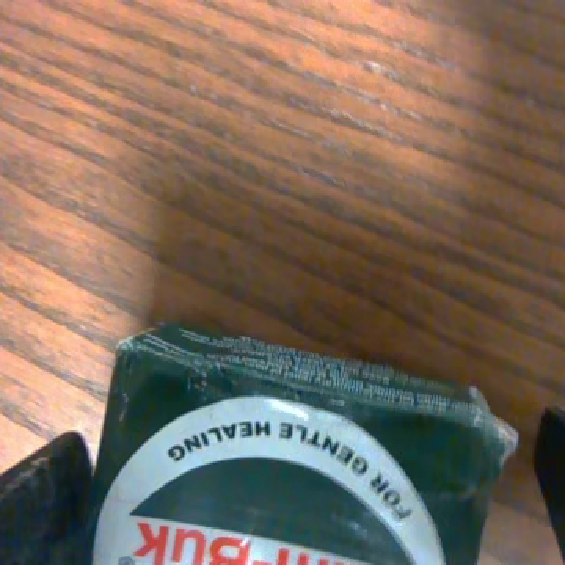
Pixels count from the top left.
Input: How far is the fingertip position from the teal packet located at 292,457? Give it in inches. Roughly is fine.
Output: Roughly 1 inch.
